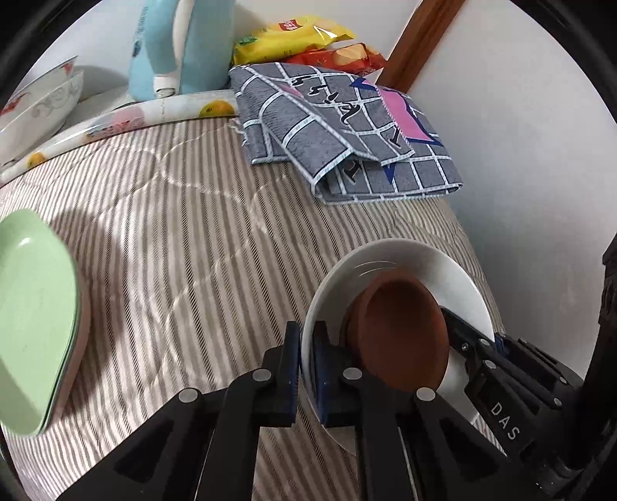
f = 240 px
1. Range to the surface at 138,261 (cm)? Digits only.
13.6
2. Range to the surface at 498,179 (cm)? Digits only.
28.5
3. Range to the surface at 225,111 (cm)? Digits only.
21.1
4. Range to the surface at 476,341 (cm)? Digits only.
10.7
5. Range to the surface at 120,344 (cm)? Digits only.
11.0
6. Range to the surface at 213,113 (cm)? Digits only.
20.6
7. What's the as-the-crow-flies distance from the surface at 225,111 to the surface at 498,179 (cm)? Digits only.
43.0
